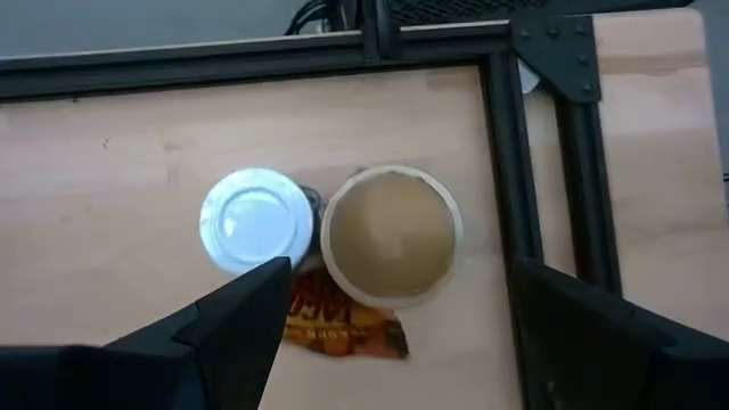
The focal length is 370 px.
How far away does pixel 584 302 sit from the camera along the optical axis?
2.93 inches

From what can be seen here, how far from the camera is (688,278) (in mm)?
279

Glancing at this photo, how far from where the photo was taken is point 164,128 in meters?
0.246

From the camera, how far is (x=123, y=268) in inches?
9.45

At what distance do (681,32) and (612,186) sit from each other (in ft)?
0.463

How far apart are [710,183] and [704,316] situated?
0.102 meters

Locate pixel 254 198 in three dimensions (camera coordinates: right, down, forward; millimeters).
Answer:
(-45, -3, 149)

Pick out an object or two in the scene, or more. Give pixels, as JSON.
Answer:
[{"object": "tan jar", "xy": [390, 238]}]

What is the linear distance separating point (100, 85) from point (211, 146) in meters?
0.075

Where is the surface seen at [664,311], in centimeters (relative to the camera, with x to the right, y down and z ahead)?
(22.3, 7.9, 27.4)

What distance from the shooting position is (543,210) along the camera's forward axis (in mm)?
272

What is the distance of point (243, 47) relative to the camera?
24.0 cm

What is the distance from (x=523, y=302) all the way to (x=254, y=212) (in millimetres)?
103

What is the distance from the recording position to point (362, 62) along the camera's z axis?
0.248m

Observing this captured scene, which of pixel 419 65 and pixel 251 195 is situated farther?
pixel 419 65

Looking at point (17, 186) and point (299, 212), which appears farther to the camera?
point (17, 186)

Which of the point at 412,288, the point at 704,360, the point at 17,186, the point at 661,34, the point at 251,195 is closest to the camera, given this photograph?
the point at 704,360

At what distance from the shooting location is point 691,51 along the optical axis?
290 mm
